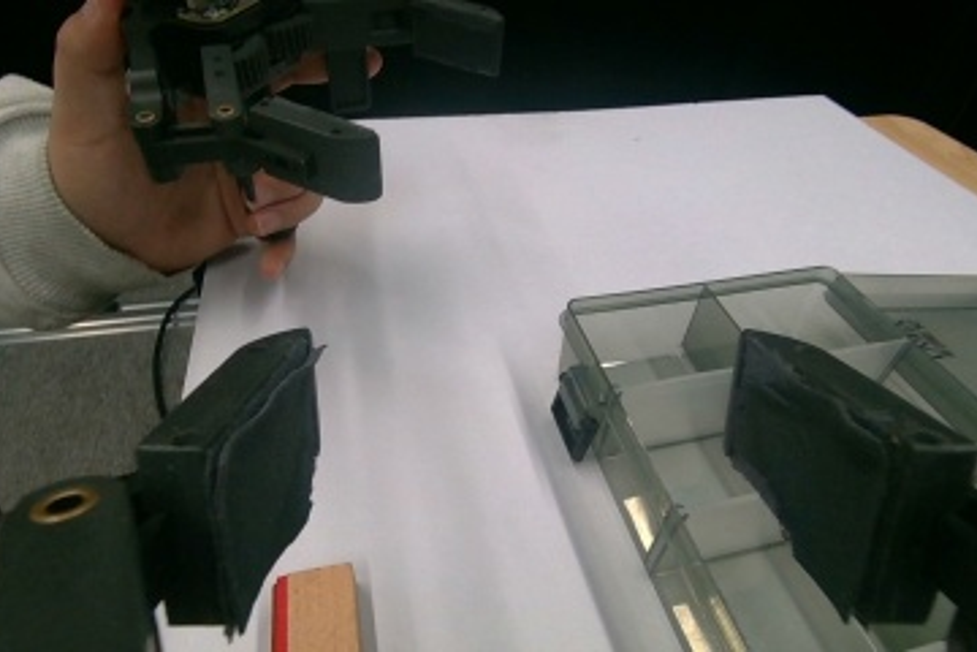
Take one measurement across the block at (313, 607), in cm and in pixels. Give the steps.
Physical size ≈ 2.6 cm
Edge pixels: (272, 607), (359, 607)
Size in the image = 359 - 272 = 87 px
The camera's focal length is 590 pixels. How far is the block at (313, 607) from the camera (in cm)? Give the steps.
Depth = focal length · physical size / size in the image = 590 · 2.6 / 87 = 17.6 cm
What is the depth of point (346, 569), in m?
0.18
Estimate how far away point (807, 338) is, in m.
0.28
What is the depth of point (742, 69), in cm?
91.8
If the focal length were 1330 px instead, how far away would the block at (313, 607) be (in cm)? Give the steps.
Depth = focal length · physical size / size in the image = 1330 · 2.6 / 87 = 39.7 cm
